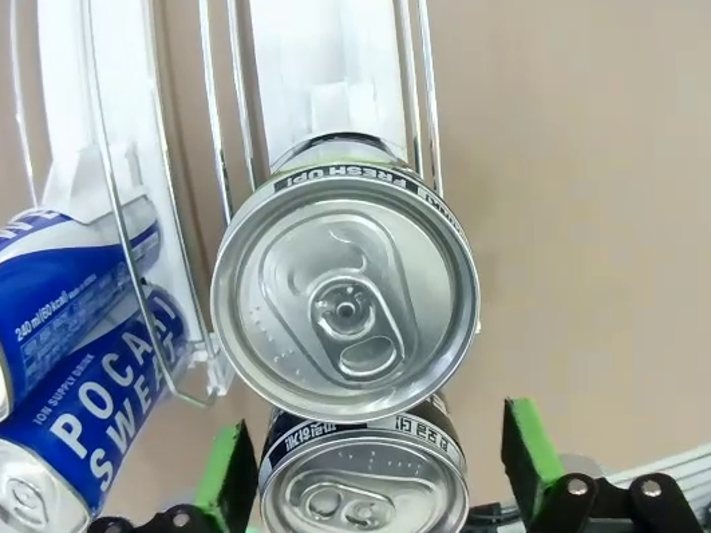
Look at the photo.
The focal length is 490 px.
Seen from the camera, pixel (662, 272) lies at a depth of 9.9 inches.
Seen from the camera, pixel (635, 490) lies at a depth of 3.4 inches.
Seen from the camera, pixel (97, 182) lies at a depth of 7.4 inches.
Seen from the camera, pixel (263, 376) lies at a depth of 4.0 inches.
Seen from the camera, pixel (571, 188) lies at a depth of 9.2 inches.
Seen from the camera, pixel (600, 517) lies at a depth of 3.3 inches.
